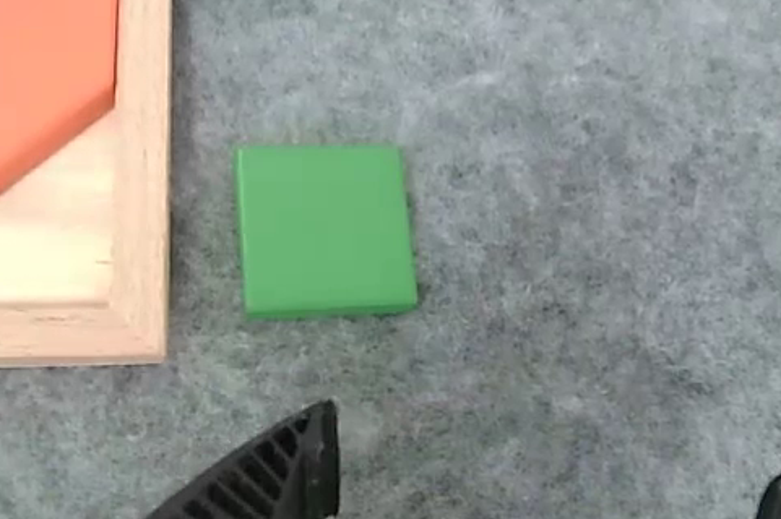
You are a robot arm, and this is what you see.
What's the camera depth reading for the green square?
approximately 154 mm

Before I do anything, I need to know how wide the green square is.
approximately 36 mm

